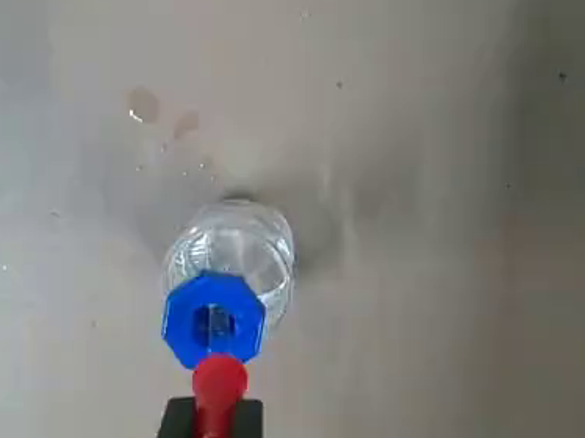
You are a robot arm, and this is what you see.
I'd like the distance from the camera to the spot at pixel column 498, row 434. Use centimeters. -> 33
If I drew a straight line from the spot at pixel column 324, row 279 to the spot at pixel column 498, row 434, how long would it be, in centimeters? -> 13
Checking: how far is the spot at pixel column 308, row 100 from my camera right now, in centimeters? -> 29
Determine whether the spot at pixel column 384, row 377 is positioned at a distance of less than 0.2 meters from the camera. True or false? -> False.
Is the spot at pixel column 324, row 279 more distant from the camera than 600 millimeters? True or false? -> False.
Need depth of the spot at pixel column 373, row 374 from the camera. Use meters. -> 0.32
